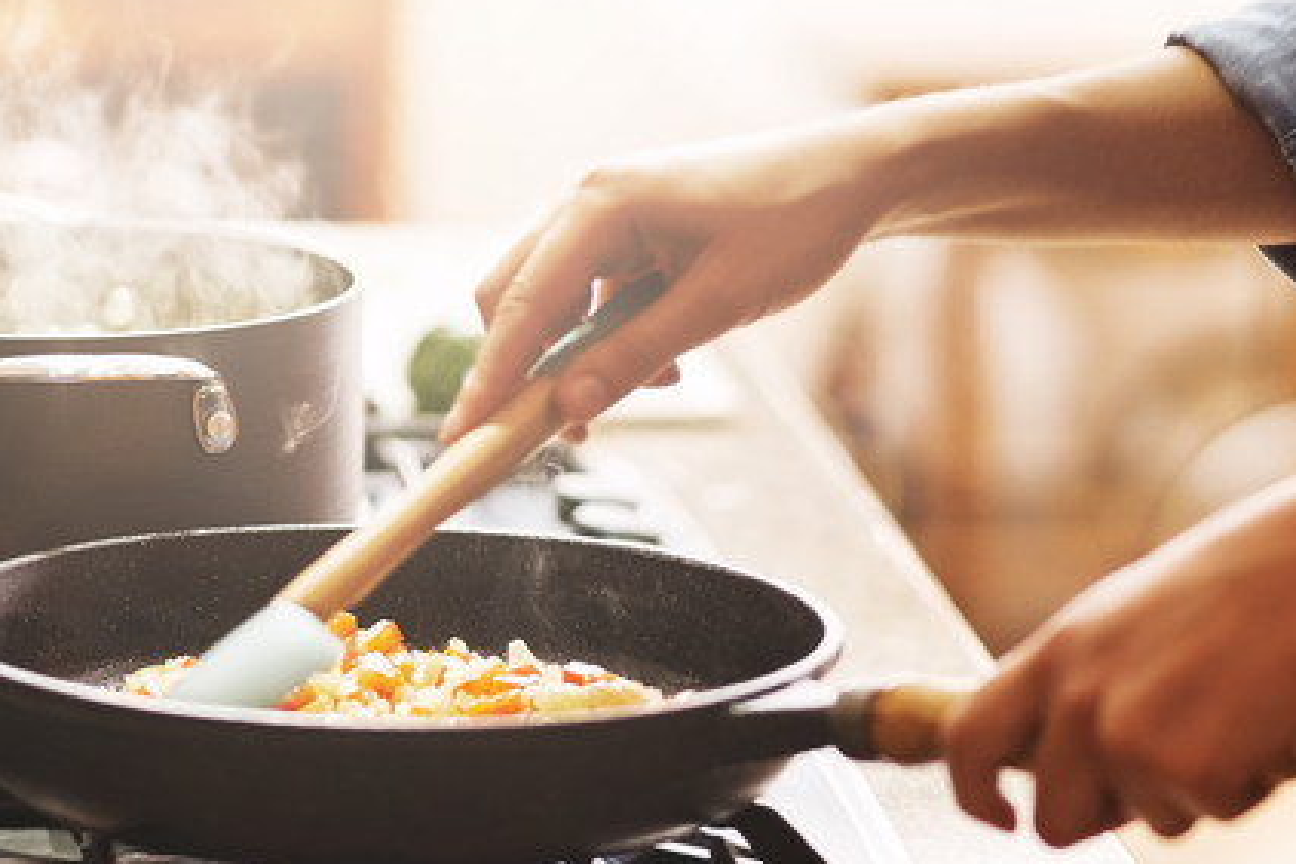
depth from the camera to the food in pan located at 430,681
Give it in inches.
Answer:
Roughly 54.2 in from the viewpoint.
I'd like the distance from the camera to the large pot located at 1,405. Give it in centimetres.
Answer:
I'd say 139.2 cm.
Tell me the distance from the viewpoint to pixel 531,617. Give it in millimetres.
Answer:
1474 mm, roughly.
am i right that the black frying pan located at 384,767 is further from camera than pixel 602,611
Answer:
No.
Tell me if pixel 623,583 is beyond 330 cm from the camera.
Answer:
No.
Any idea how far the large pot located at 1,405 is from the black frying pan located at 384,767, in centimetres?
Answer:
Roughly 26.5 cm in a straight line.
